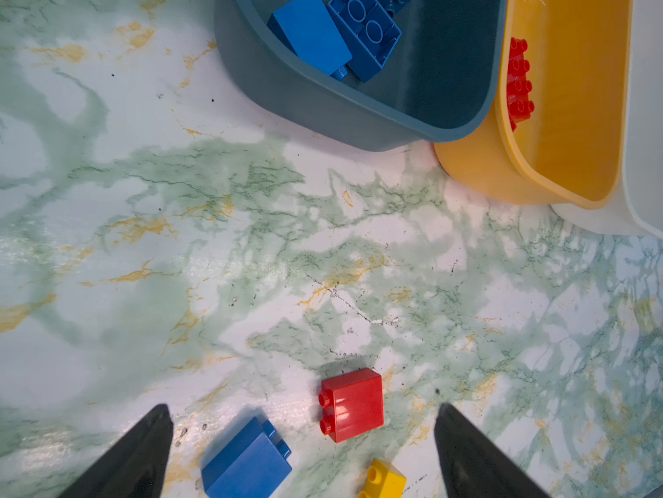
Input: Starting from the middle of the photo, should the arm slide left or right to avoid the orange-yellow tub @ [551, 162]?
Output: Left
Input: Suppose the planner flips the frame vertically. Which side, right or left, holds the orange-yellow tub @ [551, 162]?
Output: Right
